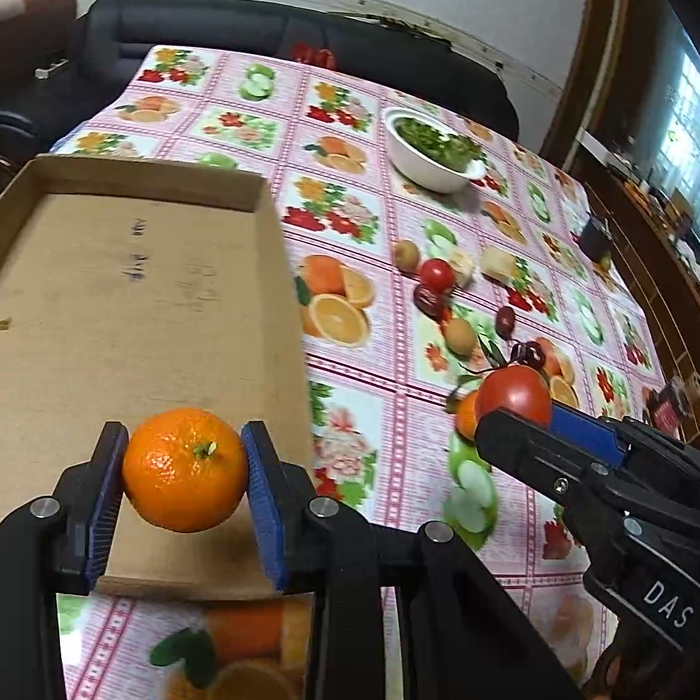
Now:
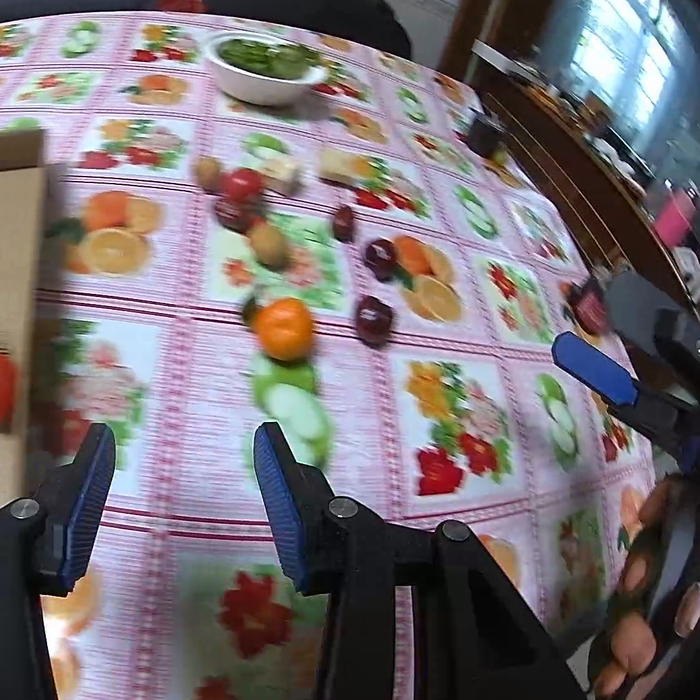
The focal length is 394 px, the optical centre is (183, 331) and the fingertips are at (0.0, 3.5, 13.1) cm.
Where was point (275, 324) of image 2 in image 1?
[473, 411]
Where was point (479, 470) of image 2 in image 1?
[579, 543]
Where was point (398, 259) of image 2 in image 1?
[543, 360]
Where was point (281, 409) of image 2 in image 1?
[467, 481]
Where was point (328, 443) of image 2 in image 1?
[495, 512]
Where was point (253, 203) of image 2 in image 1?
[446, 293]
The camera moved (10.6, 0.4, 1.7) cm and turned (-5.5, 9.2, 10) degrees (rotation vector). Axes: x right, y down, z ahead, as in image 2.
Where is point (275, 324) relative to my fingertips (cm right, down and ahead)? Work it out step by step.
In image 1: (473, 411)
Lens distortion: too large to triangulate
Estimated depth ≈ 20.0 cm
Right of the camera = (x - centre x) · depth / focal length = (275 - 183) · 20.0 / 394 = 4.7 cm
Down from the camera = (y - centre y) · depth / focal length = (324 - 331) · 20.0 / 394 = -0.4 cm
Offset = (right, down, depth) - fingertips = (4.7, -0.4, 20.0) - (0.0, 3.5, 13.1) = (4.7, -3.9, 6.9) cm
Between the fingers? no
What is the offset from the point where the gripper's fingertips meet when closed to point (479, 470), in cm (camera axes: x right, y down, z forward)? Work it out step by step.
In image 1: (579, 543)
Lens distortion: too large to triangulate
Estimated depth ≈ 18.0 cm
Right of the camera ≈ 18.2 cm
Down from the camera ≈ 8.6 cm
Offset = (right, down, depth) - fingertips = (18.2, 8.6, 18.0) - (0.0, 3.5, 13.1) = (18.2, 5.1, 4.9) cm
Between the fingers? no
